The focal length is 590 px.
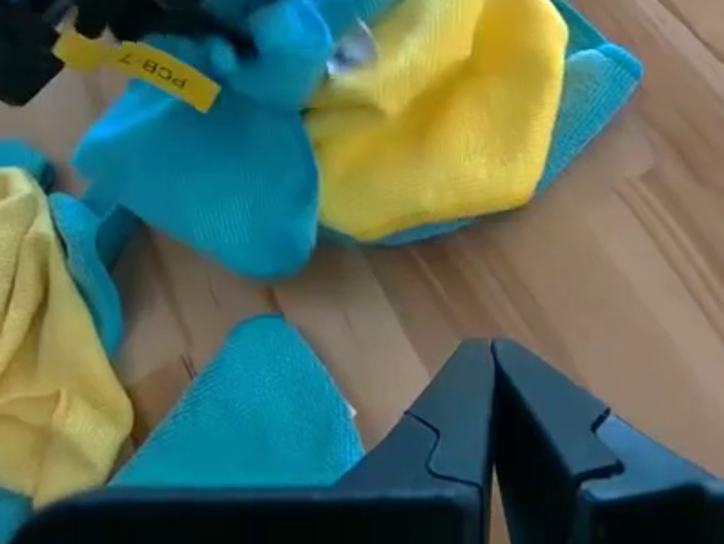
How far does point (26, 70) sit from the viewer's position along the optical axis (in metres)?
0.222

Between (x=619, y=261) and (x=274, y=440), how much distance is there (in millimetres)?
151

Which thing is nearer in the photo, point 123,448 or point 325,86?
point 325,86

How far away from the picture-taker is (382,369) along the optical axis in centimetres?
24.6

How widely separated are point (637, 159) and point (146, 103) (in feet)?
0.659

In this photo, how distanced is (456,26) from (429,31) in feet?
0.033

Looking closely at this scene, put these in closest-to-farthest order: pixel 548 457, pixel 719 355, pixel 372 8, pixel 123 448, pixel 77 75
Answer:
pixel 548 457
pixel 719 355
pixel 372 8
pixel 123 448
pixel 77 75

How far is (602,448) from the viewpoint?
0.063 metres

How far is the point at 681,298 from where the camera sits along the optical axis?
0.690ft

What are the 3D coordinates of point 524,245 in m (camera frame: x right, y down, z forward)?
(0.068, -0.011, 0.240)

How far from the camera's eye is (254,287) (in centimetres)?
28.1

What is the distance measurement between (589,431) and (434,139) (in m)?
0.172

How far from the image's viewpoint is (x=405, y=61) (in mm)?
215

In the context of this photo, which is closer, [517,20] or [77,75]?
[517,20]

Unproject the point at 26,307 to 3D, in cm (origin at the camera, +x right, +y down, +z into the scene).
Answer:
(-15.2, 1.6, 29.2)

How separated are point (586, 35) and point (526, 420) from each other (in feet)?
0.753

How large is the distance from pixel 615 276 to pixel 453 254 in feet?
0.221

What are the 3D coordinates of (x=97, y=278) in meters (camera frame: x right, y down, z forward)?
(-0.120, 0.003, 0.288)

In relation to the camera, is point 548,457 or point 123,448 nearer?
point 548,457

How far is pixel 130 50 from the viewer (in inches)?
8.56

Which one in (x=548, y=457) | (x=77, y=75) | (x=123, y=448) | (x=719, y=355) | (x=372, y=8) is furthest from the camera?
(x=77, y=75)

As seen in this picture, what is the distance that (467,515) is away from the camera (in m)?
0.035

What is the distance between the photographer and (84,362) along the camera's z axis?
28.1cm
